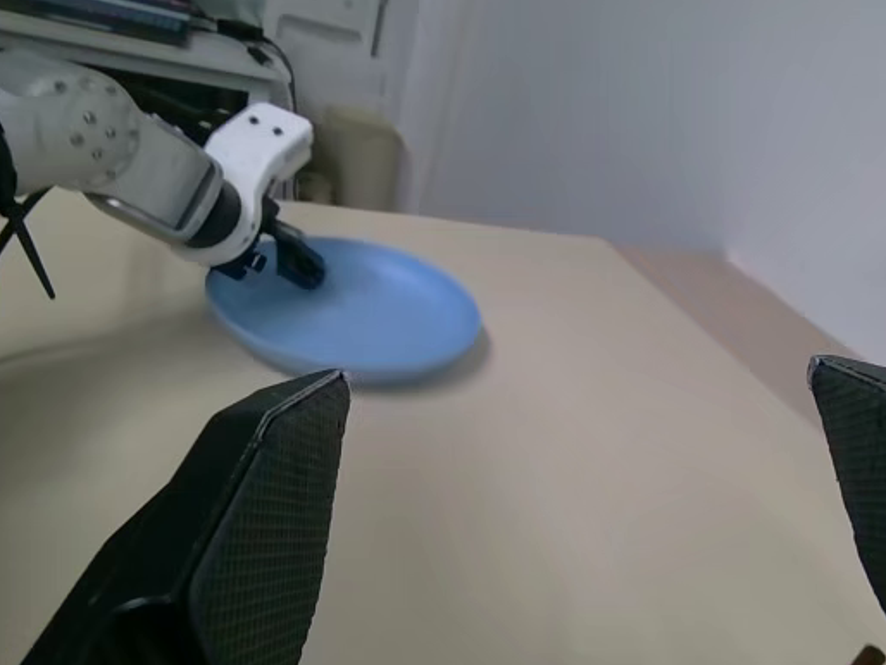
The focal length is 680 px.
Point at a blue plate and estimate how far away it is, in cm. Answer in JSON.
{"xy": [378, 293], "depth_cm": 53.9}
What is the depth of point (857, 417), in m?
0.089
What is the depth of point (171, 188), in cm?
36.6
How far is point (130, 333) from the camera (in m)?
0.410
